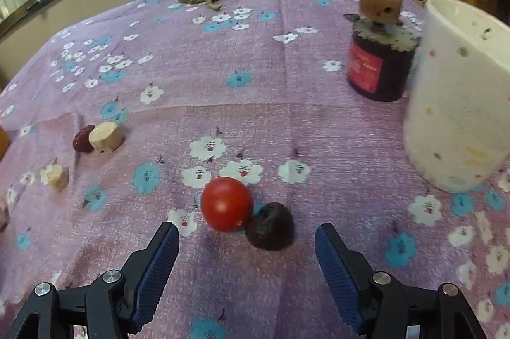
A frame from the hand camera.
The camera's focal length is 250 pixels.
Q: For a two-finger grasp, how wide is the red tomato at pixel (226, 201)?
A: approx. 2.9 centimetres
Q: What's the depth of the purple flowered cloth at pixel (242, 90) in this frame?
A: approx. 21.4 centimetres
Q: Find the distance between the red tomato at pixel (226, 201) and the camera.
A: approx. 12.9 centimetres
